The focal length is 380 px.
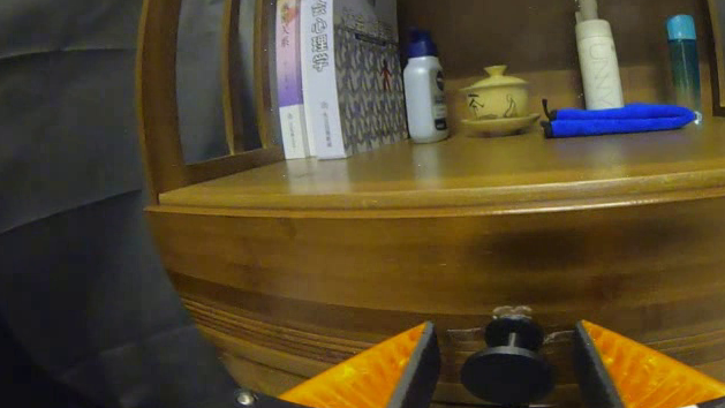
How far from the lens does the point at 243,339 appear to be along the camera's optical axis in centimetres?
25.5

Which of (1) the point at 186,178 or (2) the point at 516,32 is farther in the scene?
(2) the point at 516,32

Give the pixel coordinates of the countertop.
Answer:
(561, 160)

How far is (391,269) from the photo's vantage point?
0.178 m

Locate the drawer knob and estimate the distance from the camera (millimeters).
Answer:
(507, 362), 119 millimeters

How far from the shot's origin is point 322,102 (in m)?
0.343

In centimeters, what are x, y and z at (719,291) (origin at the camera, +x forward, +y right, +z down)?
(11.1, 15.6, 5.4)

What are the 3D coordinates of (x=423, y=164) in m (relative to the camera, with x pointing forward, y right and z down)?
(0.244, 0.040, -0.030)

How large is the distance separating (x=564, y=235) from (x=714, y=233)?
0.070 meters

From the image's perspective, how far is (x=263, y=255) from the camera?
21.6 cm

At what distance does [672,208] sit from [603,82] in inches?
11.14

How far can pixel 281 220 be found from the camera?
0.202 m

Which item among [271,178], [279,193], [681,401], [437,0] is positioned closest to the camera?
[681,401]

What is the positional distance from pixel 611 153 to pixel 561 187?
0.079m

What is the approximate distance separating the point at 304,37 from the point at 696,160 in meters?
0.379

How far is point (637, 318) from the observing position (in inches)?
5.23

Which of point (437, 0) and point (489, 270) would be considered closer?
point (489, 270)

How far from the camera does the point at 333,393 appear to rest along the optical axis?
0.338ft

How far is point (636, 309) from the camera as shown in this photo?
0.132 m
